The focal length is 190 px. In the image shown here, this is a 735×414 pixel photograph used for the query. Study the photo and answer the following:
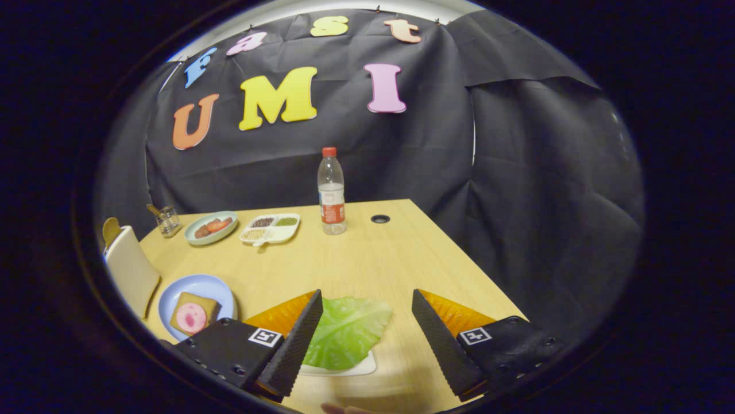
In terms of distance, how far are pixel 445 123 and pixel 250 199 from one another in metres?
0.960

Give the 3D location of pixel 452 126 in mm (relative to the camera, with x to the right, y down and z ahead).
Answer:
(362, -439, 699)

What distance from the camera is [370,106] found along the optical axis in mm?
652

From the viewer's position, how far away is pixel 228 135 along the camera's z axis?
0.558 metres

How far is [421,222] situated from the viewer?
1.737 ft

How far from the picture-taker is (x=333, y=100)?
2.055 feet

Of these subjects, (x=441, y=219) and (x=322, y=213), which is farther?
(x=441, y=219)

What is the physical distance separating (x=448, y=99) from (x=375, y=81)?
0.339 meters

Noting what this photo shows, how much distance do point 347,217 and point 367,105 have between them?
0.536 metres

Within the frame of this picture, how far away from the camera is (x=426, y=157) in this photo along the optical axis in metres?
0.784

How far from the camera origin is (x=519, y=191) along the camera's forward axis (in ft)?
1.746

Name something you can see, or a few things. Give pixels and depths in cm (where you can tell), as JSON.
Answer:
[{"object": "leafy greens", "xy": [346, 333], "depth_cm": 18.7}, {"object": "small square black-and-white fiducial marker", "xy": [265, 337]}]

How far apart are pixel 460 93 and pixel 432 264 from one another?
0.848 meters

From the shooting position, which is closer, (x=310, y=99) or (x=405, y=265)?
(x=405, y=265)

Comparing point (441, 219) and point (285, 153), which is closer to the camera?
point (285, 153)

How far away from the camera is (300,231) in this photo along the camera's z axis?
48.7cm

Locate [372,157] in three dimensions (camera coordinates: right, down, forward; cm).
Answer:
(-0.2, -25.7, 76.1)

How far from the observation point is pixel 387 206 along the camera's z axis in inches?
26.06
